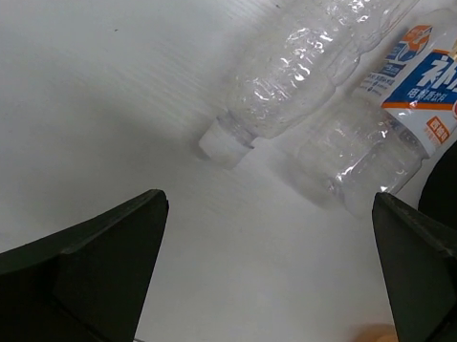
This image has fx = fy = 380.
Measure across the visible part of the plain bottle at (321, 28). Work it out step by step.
True size ≈ 6.2 cm
Endpoints: (293, 3), (358, 63)
Size in pixels = √((358 - 293)² + (63 - 3)²) = 88 px
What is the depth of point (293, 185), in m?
0.312
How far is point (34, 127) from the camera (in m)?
0.252
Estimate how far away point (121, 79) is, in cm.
25.5
